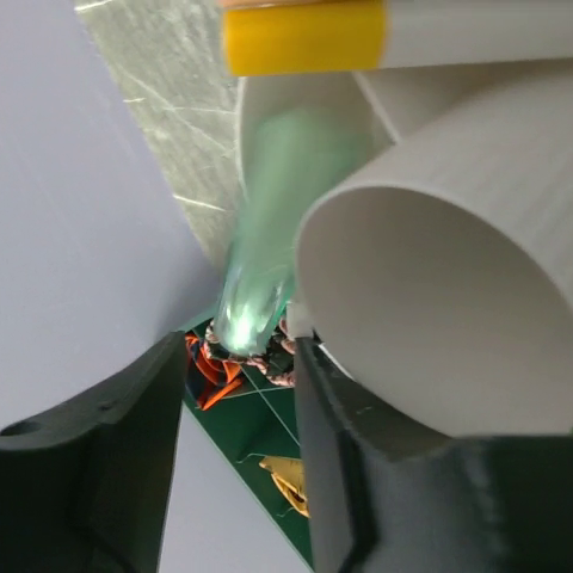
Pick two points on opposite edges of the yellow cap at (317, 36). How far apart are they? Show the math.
Actual size ≈ 2.8 cm
Edge pixels: (225, 43), (387, 32)
Size in the image = √((387 − 225)² + (43 − 32)²) = 162 px
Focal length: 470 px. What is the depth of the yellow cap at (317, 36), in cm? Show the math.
Depth = focal length × actual size / size in the image = 470 × 2.8 / 162 = 8.1 cm
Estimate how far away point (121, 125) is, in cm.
36.3
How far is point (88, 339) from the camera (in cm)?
36.2
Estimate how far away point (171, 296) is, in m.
0.398
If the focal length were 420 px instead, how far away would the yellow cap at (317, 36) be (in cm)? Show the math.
Depth = focal length × actual size / size in the image = 420 × 2.8 / 162 = 7.3 cm
